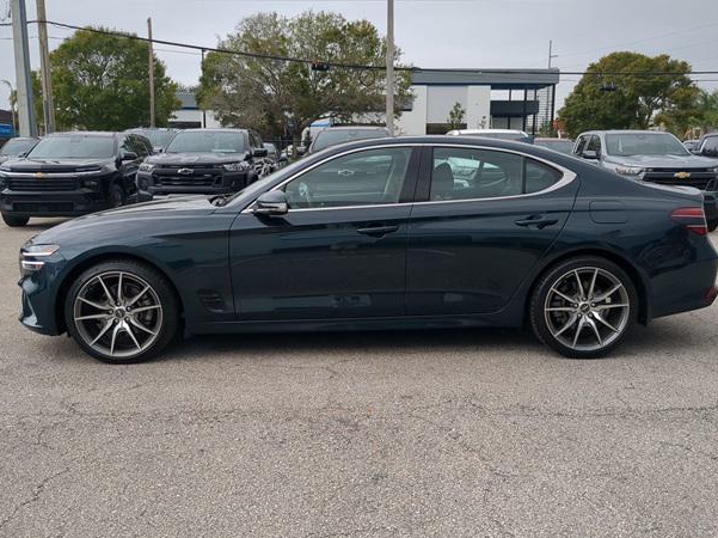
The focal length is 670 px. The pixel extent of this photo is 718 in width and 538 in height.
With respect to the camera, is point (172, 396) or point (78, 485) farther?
point (172, 396)

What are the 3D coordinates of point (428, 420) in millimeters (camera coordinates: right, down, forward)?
(404, 881, 3877)

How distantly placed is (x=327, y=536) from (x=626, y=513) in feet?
4.32

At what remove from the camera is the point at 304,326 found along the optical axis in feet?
16.1

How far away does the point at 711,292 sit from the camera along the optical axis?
5090 millimetres

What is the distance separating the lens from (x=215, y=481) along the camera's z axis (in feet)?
10.6

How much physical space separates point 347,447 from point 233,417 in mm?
784

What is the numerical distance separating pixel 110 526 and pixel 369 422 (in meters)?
1.51

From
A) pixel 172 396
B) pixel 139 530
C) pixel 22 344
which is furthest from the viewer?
pixel 22 344

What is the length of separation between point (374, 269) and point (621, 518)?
7.98 ft

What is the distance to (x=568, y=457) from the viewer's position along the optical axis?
343 cm

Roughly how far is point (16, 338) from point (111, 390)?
5.55 feet

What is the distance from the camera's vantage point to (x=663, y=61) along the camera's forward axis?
5541cm

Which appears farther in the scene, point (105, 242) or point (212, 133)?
point (212, 133)

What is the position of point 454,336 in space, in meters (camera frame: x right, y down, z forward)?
(0.79, 0.56, 5.52)

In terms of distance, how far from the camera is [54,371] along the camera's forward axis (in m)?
4.78

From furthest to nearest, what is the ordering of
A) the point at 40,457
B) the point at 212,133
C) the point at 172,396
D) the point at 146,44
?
1. the point at 146,44
2. the point at 212,133
3. the point at 172,396
4. the point at 40,457

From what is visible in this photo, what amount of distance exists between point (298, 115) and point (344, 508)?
39838 mm

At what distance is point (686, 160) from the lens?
11.7 meters

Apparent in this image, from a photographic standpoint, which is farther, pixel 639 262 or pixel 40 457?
pixel 639 262

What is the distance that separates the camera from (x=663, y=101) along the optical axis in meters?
55.5

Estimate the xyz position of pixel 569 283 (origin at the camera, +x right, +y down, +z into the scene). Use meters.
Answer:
(1.58, 0.11, 4.98)

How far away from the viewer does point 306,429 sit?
376 cm
